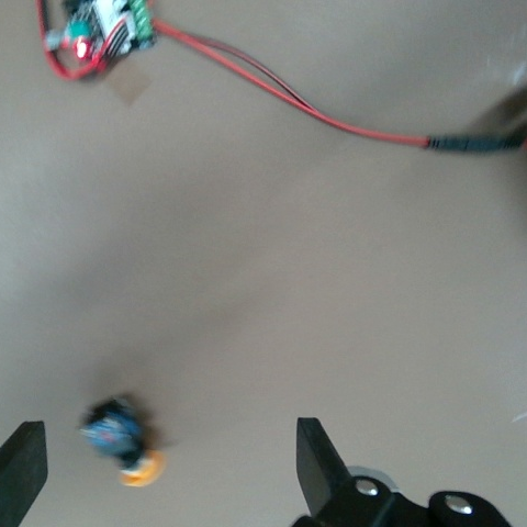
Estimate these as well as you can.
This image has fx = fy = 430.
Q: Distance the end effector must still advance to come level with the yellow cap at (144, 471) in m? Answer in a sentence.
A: For the fingertips to be even with the yellow cap at (144, 471), the arm must advance 0.209 m.
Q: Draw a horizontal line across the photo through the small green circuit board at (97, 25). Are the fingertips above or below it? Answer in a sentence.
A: In the photo, the fingertips are below the small green circuit board at (97, 25).
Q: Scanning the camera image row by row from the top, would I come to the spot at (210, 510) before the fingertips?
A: Nope.
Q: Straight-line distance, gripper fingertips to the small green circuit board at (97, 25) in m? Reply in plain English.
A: Straight-line range from the fingertips to the small green circuit board at (97, 25): 0.227 m.
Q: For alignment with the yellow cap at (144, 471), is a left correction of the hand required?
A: yep
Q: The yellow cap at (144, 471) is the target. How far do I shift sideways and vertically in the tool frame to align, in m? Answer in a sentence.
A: To center the yellow cap at (144, 471) on the tool axis, the gripper moves 0.042 m left and 0.142 m down.
